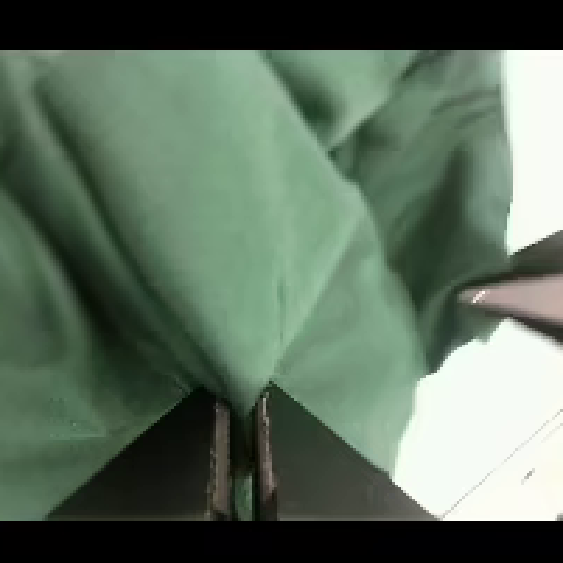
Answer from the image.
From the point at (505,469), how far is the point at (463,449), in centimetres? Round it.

about 6 centimetres

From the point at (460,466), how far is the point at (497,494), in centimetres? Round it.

about 6 centimetres

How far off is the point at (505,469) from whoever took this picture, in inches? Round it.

about 20 inches

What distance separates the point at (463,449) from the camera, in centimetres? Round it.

about 45 centimetres

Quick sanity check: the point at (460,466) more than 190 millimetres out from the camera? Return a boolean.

true

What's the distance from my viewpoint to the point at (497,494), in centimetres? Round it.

about 50 centimetres

